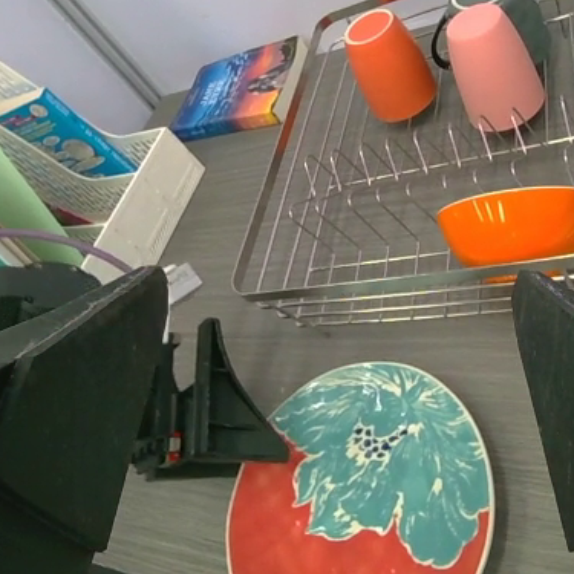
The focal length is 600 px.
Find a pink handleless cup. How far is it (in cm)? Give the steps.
Position in the image: (496, 78)
Edge pixels: (466, 8), (516, 126)
Apparent size = sqrt((516 - 466)^2 + (126 - 8)^2) = 128 px
True size ≈ 12.1 cm
Depth = focal length * true size / apparent size = 600 * 12.1 / 128 = 56.7 cm
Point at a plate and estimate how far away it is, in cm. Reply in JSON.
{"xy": [381, 495], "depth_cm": 44.3}
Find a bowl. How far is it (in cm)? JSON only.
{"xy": [504, 227], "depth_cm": 40.5}
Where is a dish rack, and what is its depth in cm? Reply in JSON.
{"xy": [343, 242], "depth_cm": 63.8}
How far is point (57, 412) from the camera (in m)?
0.10
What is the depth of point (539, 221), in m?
0.40
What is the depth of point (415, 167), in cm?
65.8
